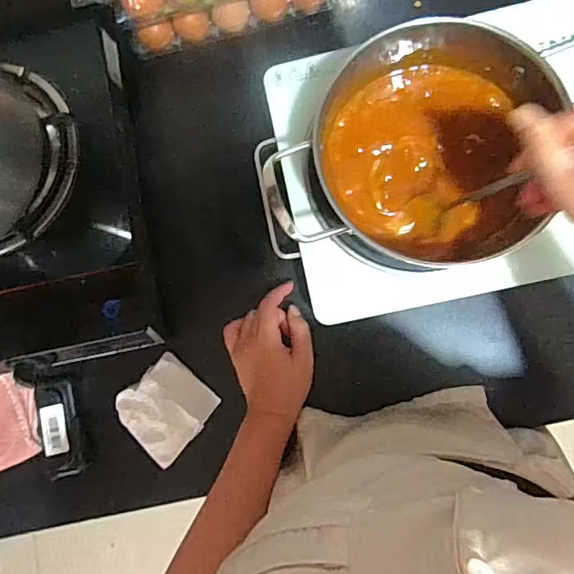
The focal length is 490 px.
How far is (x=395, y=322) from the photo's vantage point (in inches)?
21.57

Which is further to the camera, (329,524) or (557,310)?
(557,310)

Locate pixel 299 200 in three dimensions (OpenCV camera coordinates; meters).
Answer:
(0.014, -0.092, 0.494)

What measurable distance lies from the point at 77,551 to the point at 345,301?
133.0cm

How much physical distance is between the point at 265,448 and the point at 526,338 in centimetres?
30.3

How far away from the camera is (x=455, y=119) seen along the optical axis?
17.96 inches

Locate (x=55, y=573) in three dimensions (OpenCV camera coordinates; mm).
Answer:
(-630, 764, 1441)

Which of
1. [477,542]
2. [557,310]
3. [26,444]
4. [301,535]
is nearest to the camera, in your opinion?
[477,542]

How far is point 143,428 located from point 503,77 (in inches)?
20.64

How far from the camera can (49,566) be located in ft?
4.721

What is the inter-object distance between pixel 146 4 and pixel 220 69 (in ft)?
0.471

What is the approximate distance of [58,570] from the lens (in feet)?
4.727

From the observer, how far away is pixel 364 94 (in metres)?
0.465

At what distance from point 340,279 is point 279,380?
12.3 centimetres

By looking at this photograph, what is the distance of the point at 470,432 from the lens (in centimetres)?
44.7

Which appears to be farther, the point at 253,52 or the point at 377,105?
the point at 253,52

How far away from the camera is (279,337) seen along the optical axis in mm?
509

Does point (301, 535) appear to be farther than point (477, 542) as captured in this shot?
Yes

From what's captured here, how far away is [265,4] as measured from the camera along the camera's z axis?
0.519 meters

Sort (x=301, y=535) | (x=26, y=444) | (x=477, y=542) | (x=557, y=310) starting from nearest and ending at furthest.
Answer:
(x=477, y=542) < (x=301, y=535) < (x=557, y=310) < (x=26, y=444)

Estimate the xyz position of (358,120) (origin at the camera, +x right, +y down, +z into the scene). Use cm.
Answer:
(7.2, -16.9, 46.9)

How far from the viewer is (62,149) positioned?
48.3 cm

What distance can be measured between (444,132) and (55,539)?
4.945 feet
